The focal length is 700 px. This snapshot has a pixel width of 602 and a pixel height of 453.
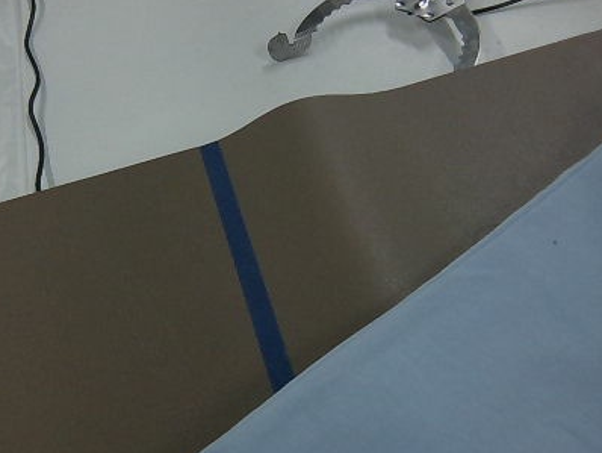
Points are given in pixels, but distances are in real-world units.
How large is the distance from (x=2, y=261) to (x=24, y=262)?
0.038 feet

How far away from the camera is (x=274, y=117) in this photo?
362 mm

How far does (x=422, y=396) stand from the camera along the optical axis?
10.43 inches

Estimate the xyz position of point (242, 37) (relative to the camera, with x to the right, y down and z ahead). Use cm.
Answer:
(-4.7, -15.1, 57.5)

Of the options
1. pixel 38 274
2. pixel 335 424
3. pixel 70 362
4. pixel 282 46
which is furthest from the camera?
pixel 282 46

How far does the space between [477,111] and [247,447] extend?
20.6 centimetres

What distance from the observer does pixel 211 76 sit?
55.2 cm

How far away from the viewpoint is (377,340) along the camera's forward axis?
27.4 cm

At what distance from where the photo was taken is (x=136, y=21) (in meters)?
0.60

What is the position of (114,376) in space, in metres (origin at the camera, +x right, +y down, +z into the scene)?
(-0.078, 0.063, 0.288)

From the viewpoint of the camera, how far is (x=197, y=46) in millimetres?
574

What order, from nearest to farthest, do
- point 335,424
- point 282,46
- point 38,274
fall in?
point 335,424 → point 38,274 → point 282,46

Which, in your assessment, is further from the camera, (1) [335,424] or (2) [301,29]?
(2) [301,29]

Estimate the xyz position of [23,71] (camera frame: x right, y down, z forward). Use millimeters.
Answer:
(-227, -126, 572)

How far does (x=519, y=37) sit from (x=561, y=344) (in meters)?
0.33

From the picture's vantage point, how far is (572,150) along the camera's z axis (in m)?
0.34

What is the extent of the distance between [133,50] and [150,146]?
0.11 meters

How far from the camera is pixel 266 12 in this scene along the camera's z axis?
1.938 feet

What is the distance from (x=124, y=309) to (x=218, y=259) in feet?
0.16

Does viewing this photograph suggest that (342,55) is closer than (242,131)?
No

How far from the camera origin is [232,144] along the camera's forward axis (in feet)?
1.18

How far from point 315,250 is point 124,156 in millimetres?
242

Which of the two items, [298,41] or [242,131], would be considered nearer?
[242,131]
